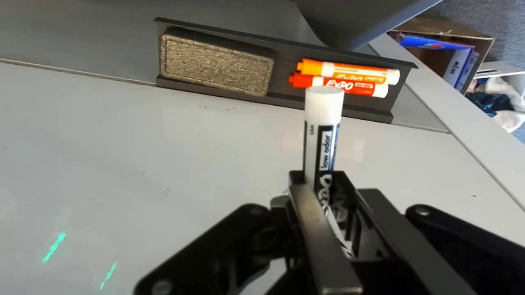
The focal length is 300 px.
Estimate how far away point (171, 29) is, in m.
0.33
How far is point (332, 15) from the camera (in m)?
0.49
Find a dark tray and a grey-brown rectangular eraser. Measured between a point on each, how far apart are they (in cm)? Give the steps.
Dark tray: at (365, 107), depth ≈ 39.8 cm
Grey-brown rectangular eraser: at (205, 60), depth ≈ 34.2 cm
Gap in the image plane ≈ 20.7 cm
Depth gap = 39.8 − 34.2 = 5.6 cm
Straight-line distance = √(gap in the image plane² + depth gap²) = √(20.7² + 5.6²) = 21.4 cm
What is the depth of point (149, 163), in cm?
25.8
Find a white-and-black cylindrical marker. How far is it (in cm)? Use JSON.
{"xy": [323, 96], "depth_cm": 13.1}
